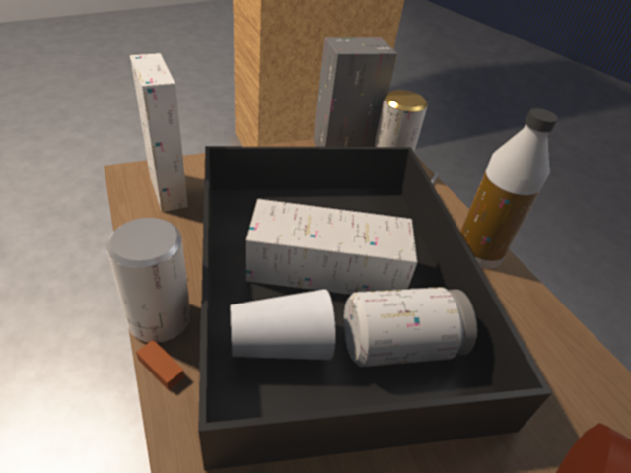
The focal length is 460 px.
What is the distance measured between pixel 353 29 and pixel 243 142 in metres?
0.661

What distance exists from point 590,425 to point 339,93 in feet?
1.731

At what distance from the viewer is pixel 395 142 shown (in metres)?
0.719

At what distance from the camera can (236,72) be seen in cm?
187.6

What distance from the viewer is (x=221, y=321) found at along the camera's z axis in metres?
0.510

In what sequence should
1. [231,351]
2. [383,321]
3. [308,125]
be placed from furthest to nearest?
[308,125] → [231,351] → [383,321]

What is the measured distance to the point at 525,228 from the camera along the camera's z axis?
179.9cm

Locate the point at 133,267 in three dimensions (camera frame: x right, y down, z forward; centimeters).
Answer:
(-15.9, 2.7, 40.5)

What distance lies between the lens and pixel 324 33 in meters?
1.591

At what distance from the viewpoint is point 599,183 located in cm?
210.0

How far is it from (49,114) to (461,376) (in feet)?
7.087

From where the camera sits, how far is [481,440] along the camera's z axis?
17.45 inches

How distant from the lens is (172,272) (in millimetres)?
429

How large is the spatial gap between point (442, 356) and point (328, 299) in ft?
0.424

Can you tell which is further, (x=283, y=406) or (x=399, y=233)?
(x=399, y=233)

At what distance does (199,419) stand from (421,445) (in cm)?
21.2

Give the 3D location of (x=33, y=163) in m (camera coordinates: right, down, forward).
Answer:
(-1.086, -0.282, 1.780)

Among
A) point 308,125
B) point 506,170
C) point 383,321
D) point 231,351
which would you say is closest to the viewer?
point 383,321

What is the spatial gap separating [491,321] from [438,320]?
71 millimetres

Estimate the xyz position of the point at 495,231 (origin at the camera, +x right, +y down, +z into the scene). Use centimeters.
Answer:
(22.5, -0.7, 57.8)

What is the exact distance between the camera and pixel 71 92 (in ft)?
7.273

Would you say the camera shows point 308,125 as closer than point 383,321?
No

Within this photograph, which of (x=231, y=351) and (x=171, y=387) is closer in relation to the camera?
(x=171, y=387)
